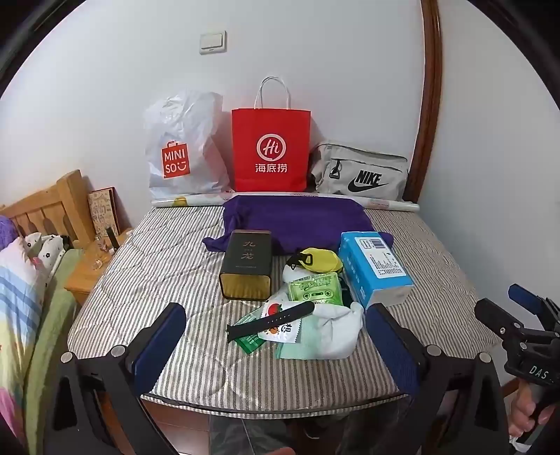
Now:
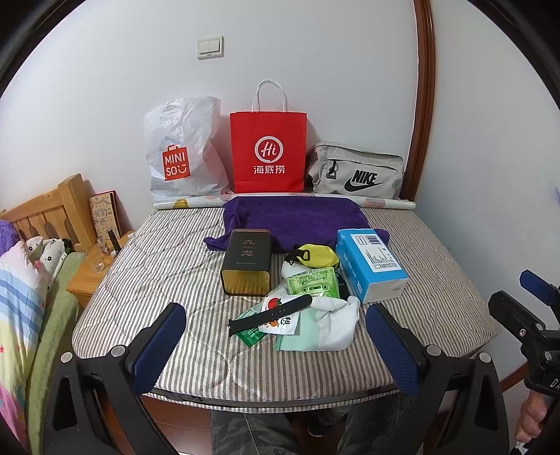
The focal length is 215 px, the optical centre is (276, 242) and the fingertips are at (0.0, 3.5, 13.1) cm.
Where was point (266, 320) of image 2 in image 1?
[266, 327]
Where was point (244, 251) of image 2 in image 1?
[244, 254]
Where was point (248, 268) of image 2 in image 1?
[248, 273]
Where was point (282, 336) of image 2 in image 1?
[282, 343]
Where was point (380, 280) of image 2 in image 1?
[385, 286]
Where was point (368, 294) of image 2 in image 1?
[372, 300]
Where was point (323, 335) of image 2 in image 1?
[325, 343]
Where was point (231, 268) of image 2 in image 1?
[230, 272]
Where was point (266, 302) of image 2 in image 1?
[266, 308]
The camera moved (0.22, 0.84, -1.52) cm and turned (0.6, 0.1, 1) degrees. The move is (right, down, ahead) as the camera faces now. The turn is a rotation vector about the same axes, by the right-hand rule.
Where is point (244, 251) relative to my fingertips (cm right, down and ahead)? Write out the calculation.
Same point in image 1: (244, 254)
Lens distortion: small
Without the rotation = (244, 254) rotated by (-0.6, -0.1, -1) degrees = (244, 257)
Disparity in y = 257 - 251 = 6 px, too small to triangulate
Estimated depth ≈ 36.0 cm
Right of the camera = (x - centre x) * depth / focal length = (244 - 276) * 36.0 / 215 = -5.4 cm
Down from the camera = (y - centre y) * depth / focal length = (251 - 242) * 36.0 / 215 = 1.5 cm
From the fingertips = (right, down, depth) - fingertips = (-5.4, 1.5, 36.0) - (0.0, 3.5, 13.1) = (-5.4, -2.0, 22.9) cm
Is that point where the fingertips would close? no
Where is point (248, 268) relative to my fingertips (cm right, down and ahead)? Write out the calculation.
Same point in image 1: (248, 273)
Lens distortion: small
Without the rotation = (248, 273) rotated by (-0.6, -0.1, -1) degrees = (248, 276)
Disparity in y = 276 - 268 = 8 px, too small to triangulate
Estimated depth ≈ 32.7 cm
Right of the camera ≈ -4.3 cm
Down from the camera ≈ 4.1 cm
From the fingertips = (right, down, depth) - fingertips = (-4.3, 4.1, 32.7) - (0.0, 3.5, 13.1) = (-4.3, 0.6, 19.6) cm
Is that point where the fingertips would close? no
